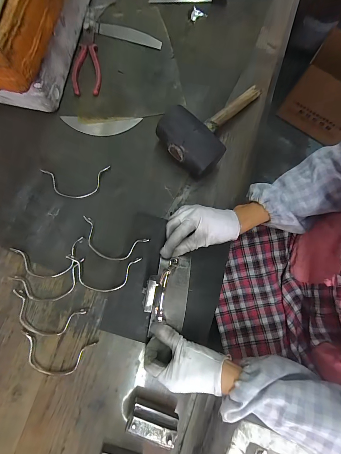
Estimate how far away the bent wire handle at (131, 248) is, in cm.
41.5
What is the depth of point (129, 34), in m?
0.504
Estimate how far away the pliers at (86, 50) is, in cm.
48.3
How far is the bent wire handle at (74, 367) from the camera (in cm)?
39.0
